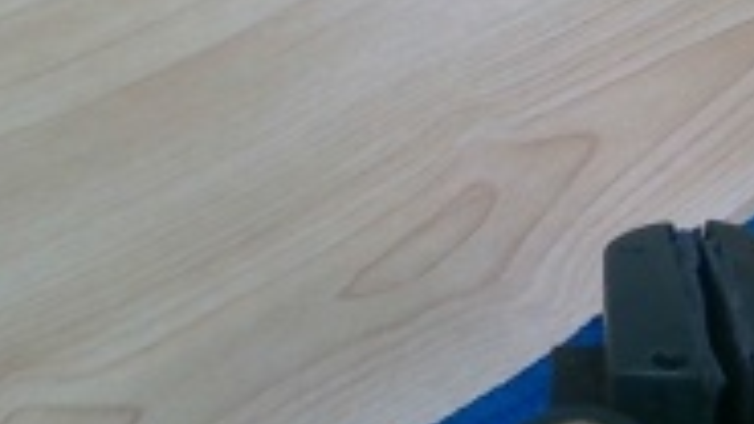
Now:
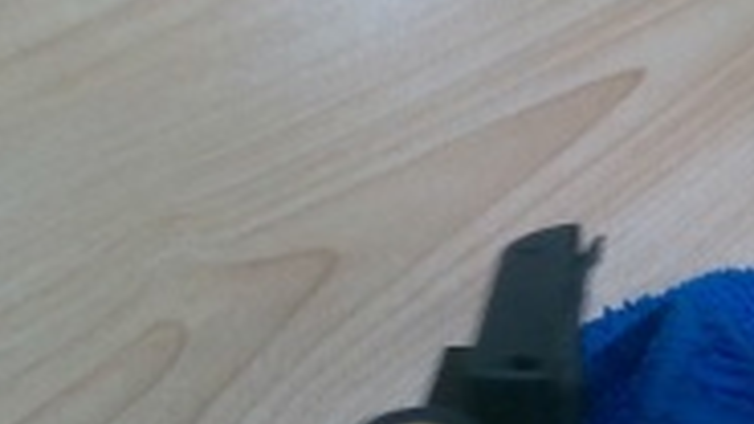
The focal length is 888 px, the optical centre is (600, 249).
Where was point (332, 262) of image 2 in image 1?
[595, 142]
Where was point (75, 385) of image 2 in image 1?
[423, 225]
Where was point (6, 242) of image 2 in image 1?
[354, 123]
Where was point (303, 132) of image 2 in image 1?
[558, 44]
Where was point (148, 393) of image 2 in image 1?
[476, 233]
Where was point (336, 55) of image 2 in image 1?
out of view
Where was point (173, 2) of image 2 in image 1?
out of view
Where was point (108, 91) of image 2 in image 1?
[406, 12]
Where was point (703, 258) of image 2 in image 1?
out of view
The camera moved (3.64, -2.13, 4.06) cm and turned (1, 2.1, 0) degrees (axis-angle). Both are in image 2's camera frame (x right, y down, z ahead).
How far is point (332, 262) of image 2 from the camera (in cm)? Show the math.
Match in image 1: (595, 142)
Lens distortion: small
Corrected for the turn = (595, 142) rotated by (-1, -2.1, 0) degrees = (562, 158)
Parallax in x = 562 - 332 = 230 px
Pixels from centre = 562 - 600 = -38 px
Depth = (focal length * move right - pixels from centre * move ahead) / parallax = (888 * 3.64 - (-38) * 4.06) / 230 = (3232.32 - (-154.28)) / 230 = 3386.6 / 230 = 14.7 cm
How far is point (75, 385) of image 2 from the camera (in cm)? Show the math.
Match in image 1: (423, 225)
Lens distortion: small
Corrected for the turn = (423, 225) rotated by (-1, -2.1, 0) degrees = (389, 240)
Parallax in x = 389 - 75 = 314 px
Pixels from centre = 389 - 600 = -211 px
Depth = (focal length * move right - pixels from centre * move ahead) / parallax = (888 * 3.64 - (-211) * 4.06) / 314 = (3232.32 - (-856.66)) / 314 = 4088.98 / 314 = 13.0 cm
